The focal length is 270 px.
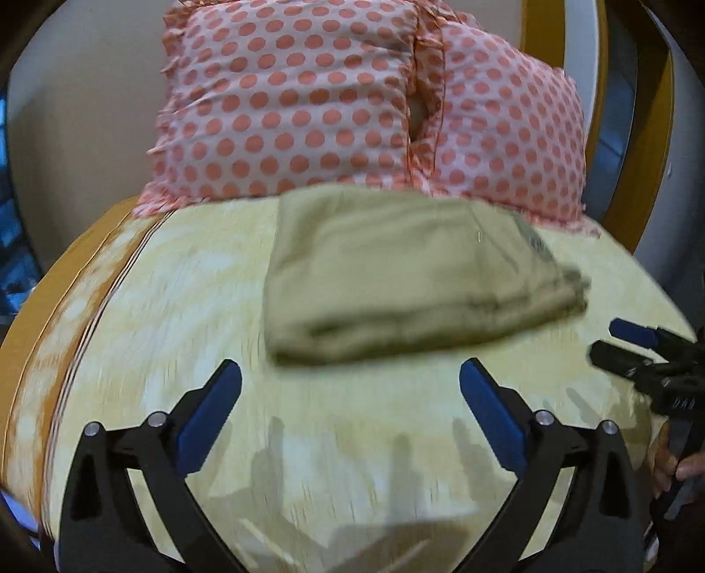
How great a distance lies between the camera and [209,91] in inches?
11.69

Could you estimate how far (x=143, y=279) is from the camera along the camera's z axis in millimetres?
232

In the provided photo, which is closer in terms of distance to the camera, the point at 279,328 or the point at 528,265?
the point at 279,328

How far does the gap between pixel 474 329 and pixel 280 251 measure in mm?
179

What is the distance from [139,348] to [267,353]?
0.115 metres

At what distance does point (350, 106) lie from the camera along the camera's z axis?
0.350m

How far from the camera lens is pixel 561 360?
0.184m

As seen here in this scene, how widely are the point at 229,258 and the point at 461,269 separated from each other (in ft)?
0.761

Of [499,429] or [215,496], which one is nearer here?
[499,429]

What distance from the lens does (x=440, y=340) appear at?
0.616ft

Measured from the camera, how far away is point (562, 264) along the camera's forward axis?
1.033 ft

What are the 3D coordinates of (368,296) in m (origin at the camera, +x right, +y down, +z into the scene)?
(0.012, 0.005, 0.191)

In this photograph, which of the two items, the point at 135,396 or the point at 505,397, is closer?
the point at 505,397

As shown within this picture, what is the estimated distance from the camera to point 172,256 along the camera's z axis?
0.867 feet

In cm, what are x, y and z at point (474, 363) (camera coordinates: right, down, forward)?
(5.1, 3.1, 10.1)

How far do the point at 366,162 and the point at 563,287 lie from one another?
0.324 meters

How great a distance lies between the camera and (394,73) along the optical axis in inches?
13.29

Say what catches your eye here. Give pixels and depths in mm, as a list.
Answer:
- yellow bedspread (168,318): 196 mm
- khaki pants (397,273): 223 mm
